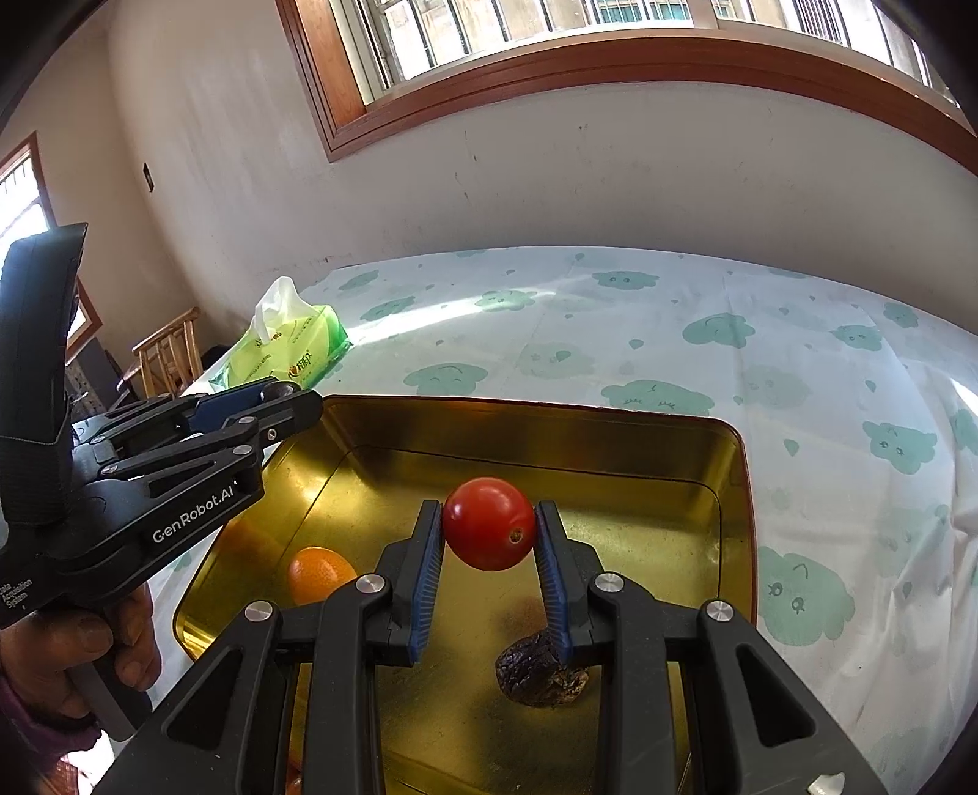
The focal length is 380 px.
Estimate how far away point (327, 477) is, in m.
0.232
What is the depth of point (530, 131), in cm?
44.0
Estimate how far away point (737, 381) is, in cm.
21.2
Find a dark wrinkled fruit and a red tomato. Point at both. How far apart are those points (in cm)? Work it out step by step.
Dark wrinkled fruit: pixel (531, 677), depth ~ 10.2 cm
Red tomato: pixel (487, 517), depth ~ 10.3 cm
Difference in the image plane ~ 6.0 cm
Depth difference = 10.3 - 10.2 = 0.1 cm
Total distance = sqrt(difference in the image plane**2 + depth difference**2) = sqrt(6.0**2 + 0.1**2) = 6.0 cm
